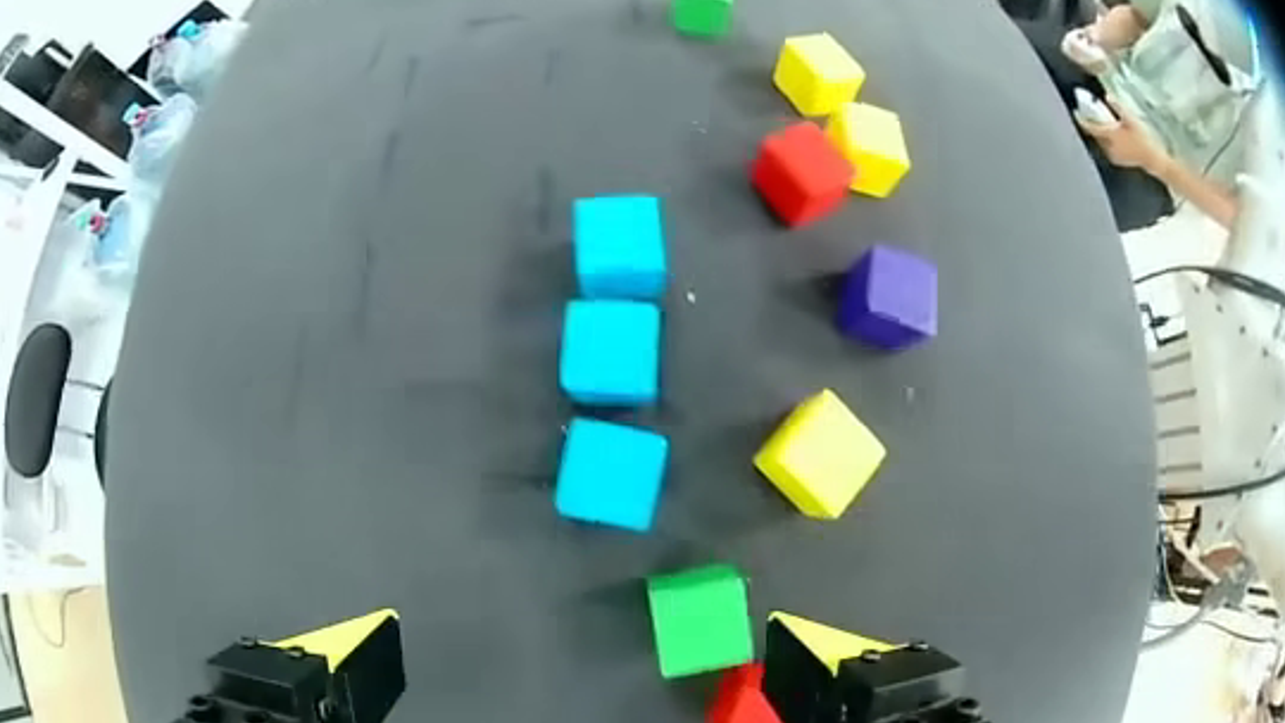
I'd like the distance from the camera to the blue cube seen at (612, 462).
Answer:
About 156 millimetres.
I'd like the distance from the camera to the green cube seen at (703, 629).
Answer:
About 149 millimetres.
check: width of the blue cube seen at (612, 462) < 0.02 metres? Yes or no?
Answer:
No.
